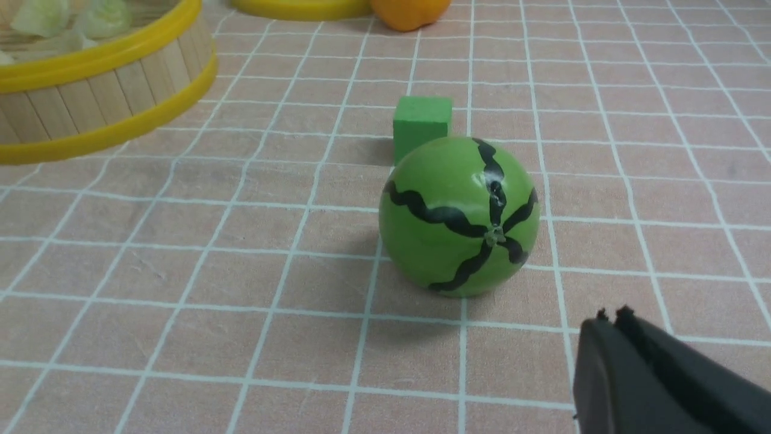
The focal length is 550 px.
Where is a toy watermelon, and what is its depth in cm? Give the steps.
Position in the image: (459, 199)
Edges: (385, 185), (533, 246)
Size in pixels = sqrt((533 - 385)^2 + (246 - 185)^2) = 160 px
Physical size: about 7.4 cm
Depth = focal length * physical size / size in pixels = 550 * 7.4 / 160 = 25.4 cm
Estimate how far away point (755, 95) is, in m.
0.422
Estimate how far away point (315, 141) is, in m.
0.397
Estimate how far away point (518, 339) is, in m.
0.266
